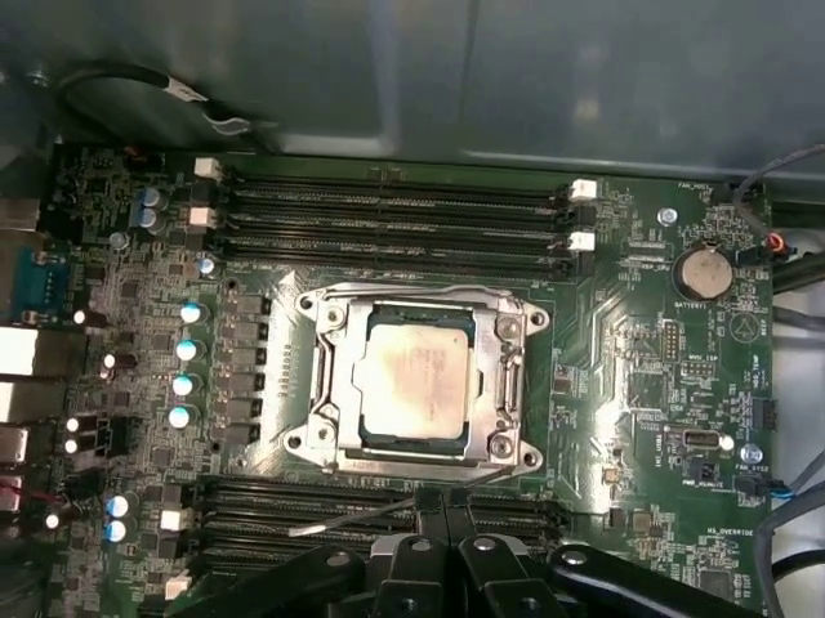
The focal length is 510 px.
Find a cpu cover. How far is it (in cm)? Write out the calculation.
Location: (507, 374)
Edges: (313, 374), (524, 386)
Size in the image = √((524 − 313)² + (386 − 374)²) = 211 px
Real size ≈ 8.3 cm
Depth = focal length × real size ÷ size in the image = 510 × 8.3 ÷ 211 = 20.1 cm
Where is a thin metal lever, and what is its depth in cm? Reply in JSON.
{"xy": [349, 518], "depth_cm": 19.9}
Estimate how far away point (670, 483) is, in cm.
20.1
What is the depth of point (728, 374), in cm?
20.5
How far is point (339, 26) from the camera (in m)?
0.14
